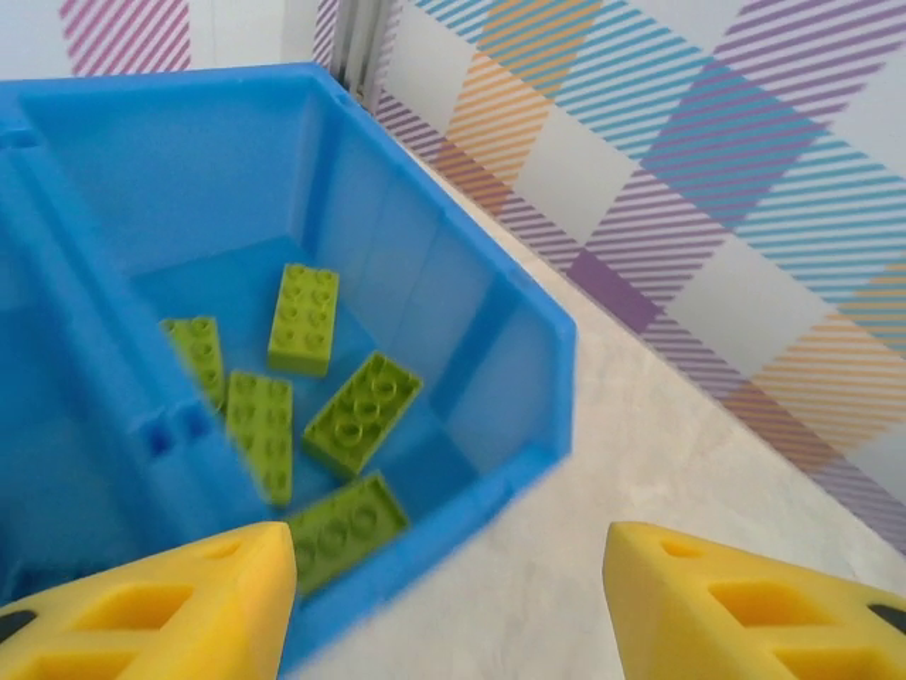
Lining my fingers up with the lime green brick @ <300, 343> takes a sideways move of 0.076 m left.
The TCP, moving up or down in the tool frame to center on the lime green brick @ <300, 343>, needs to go 0.057 m down.
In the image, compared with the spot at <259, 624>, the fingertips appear higher.
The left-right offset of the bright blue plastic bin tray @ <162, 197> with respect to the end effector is 0.145 m left.
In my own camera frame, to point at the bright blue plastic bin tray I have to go up.
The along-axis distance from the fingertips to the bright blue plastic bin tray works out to 0.219 m.
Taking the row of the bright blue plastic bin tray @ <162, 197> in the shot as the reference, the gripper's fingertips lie below it.
